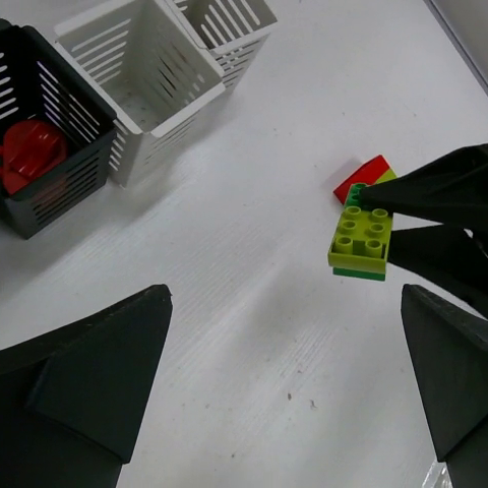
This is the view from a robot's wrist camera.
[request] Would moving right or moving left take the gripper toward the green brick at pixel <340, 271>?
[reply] Right
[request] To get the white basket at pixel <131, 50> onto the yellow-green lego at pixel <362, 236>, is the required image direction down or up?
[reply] Down
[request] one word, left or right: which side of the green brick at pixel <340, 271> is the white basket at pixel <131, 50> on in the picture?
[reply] Left
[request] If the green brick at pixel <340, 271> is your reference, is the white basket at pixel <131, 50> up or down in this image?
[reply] Up
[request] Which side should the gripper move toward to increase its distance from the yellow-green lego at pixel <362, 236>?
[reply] Left
